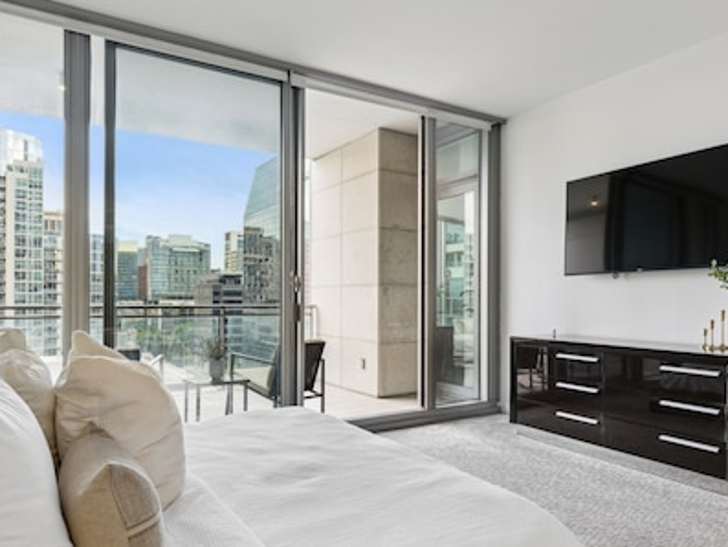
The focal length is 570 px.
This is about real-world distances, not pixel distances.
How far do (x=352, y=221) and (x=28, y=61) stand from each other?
142 inches

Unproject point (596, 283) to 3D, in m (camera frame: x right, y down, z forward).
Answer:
(1.83, 0.08, 4.30)

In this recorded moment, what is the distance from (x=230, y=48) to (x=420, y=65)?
4.34 ft

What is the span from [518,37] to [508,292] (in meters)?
2.30

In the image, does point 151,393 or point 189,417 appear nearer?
point 151,393

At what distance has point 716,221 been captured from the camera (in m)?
3.39

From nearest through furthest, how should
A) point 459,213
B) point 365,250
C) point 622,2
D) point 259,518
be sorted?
point 259,518, point 622,2, point 459,213, point 365,250

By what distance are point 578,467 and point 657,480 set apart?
1.54 ft

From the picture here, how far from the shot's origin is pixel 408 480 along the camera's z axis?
4.88 ft

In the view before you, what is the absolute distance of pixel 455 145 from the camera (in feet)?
17.4

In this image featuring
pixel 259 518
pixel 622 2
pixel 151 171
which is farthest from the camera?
pixel 151 171

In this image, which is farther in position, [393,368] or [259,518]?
[393,368]

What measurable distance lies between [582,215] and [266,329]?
256 cm

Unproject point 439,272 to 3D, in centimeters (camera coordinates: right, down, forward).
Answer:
(70, 0, 514)

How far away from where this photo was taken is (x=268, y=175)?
13.9 feet

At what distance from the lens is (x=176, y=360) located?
385 centimetres

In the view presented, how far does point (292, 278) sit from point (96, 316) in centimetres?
129

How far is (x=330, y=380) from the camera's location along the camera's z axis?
702 centimetres

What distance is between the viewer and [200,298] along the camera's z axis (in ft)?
13.0

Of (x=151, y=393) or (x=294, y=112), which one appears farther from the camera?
(x=294, y=112)

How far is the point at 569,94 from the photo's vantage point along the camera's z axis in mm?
4627

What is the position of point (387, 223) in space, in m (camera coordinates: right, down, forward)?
(0.28, -0.54, 6.28)

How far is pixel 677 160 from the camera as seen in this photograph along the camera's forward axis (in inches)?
144
